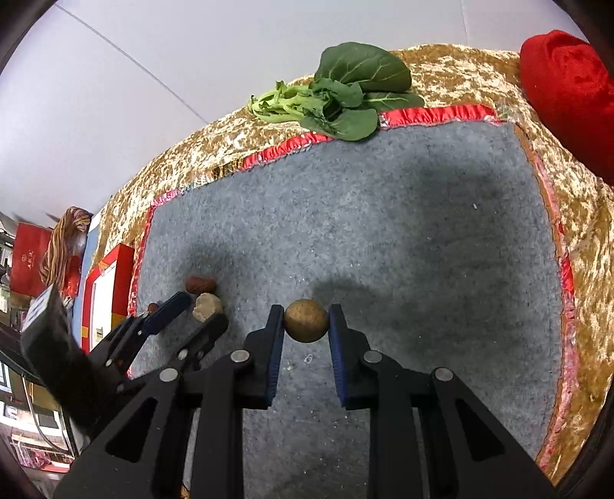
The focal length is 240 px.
Of the spot at pixel <435, 147> and the spot at pixel <315, 171>, which is a longer way from the camera? Answer: The spot at pixel <315, 171>, by depth.
Any idea how far the spot at pixel <435, 147> is from the spot at pixel <368, 192>? Answer: That's roughly 57 millimetres.
If I'm looking through this camera, how far away is the spot at pixel <380, 365>? Answer: 69 millimetres.
Now find how far the spot at pixel <337, 116> is from the spot at pixel <326, 441>. Answer: Somewhere around 232 millimetres.
How far away does the spot at pixel <314, 187> sit from the point where this was shot? Answer: Looks like 166 millimetres.
What depth does the camera see the spot at pixel <326, 441> at? Answer: Roughly 111 millimetres.
camera to the spot at pixel <368, 192> distance pls Answer: Approximately 146 millimetres.
Are the camera and the spot at pixel <337, 116> separated by more than 390 millimetres? Reply YES or NO. Answer: NO
